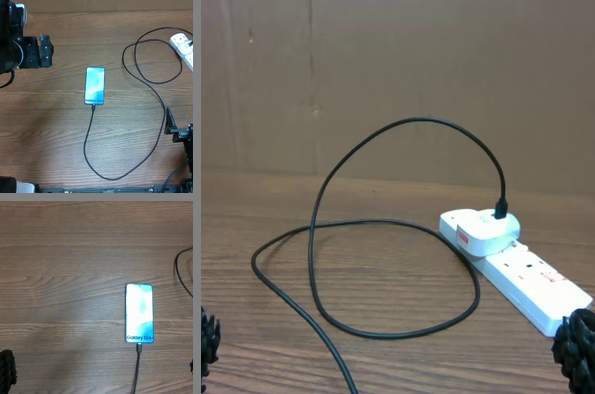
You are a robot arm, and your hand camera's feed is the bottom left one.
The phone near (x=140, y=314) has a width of 2.9in.
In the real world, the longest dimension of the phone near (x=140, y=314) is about 6.1in.
